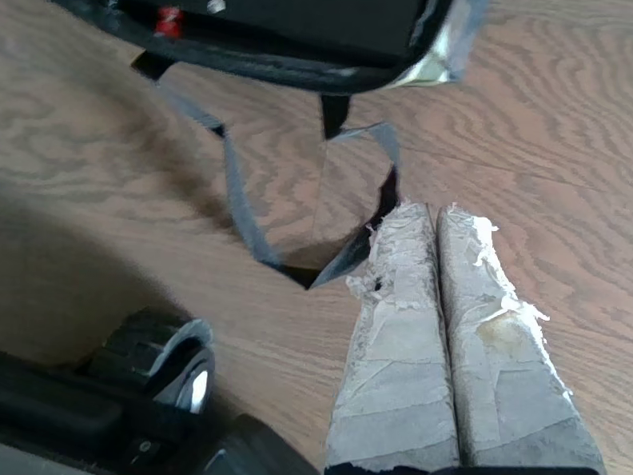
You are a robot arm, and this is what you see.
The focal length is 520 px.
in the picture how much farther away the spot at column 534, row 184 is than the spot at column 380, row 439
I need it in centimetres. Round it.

37 cm

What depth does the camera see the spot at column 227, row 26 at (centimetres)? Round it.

35 cm

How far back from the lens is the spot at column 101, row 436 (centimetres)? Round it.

35 cm

